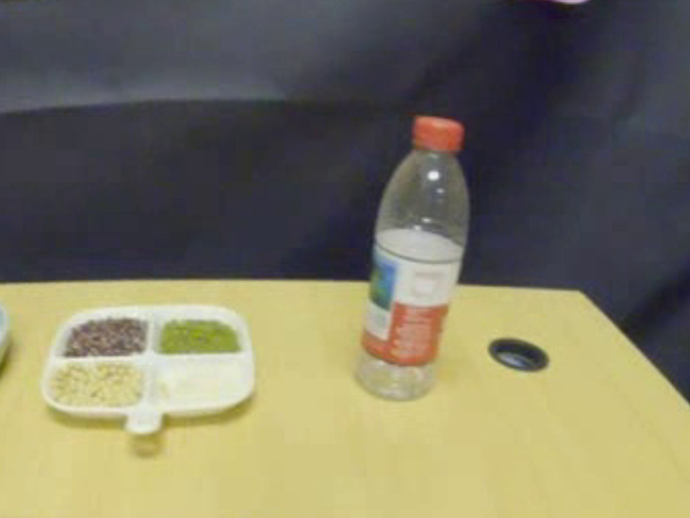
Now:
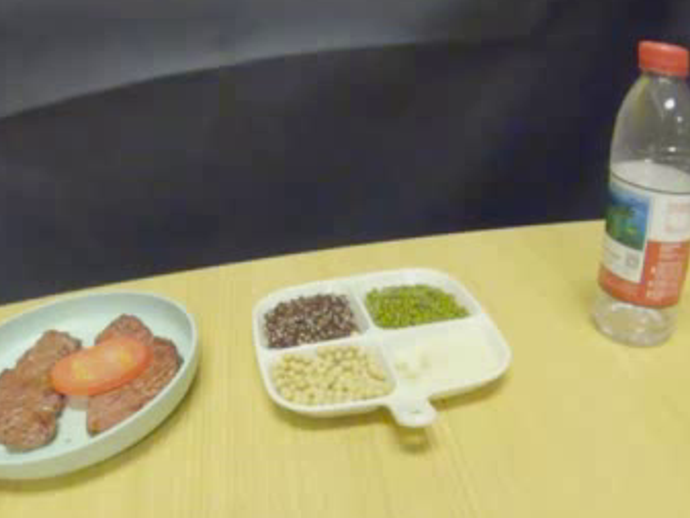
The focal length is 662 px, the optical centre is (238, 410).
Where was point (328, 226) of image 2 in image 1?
[177, 258]
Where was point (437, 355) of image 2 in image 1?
[193, 380]
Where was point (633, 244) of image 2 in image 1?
[383, 305]
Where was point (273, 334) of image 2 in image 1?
[70, 345]
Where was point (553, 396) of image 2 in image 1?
[277, 426]
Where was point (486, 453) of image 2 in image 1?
[198, 467]
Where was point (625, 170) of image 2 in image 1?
[388, 236]
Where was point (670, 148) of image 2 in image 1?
[427, 218]
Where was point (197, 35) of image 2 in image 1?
[93, 73]
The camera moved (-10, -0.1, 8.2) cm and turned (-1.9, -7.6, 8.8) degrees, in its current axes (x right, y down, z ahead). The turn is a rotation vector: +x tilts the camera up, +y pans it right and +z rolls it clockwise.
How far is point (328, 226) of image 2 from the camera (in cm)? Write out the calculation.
Same point in image 1: (177, 258)
Lens distortion: too large to triangulate
Depth by eye ~ 67.8 cm
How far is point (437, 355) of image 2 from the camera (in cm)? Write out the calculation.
Same point in image 1: (193, 380)
Lens distortion: too large to triangulate
Depth by eye ~ 39.2 cm
